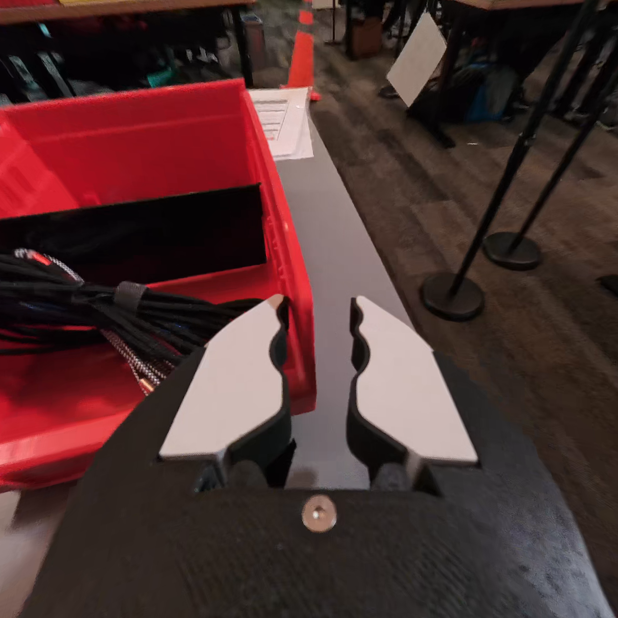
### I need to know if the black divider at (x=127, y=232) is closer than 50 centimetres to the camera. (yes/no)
yes

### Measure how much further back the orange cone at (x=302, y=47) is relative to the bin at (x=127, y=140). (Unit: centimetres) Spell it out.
two hundred eleven centimetres

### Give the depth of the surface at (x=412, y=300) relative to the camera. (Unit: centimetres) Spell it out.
one hundred fifteen centimetres

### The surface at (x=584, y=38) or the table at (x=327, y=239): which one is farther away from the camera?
the surface at (x=584, y=38)

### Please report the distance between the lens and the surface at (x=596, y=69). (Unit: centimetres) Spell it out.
two hundred forty centimetres

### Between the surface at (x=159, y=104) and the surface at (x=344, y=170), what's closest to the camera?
the surface at (x=159, y=104)

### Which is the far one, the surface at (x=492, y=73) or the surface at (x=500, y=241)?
the surface at (x=492, y=73)

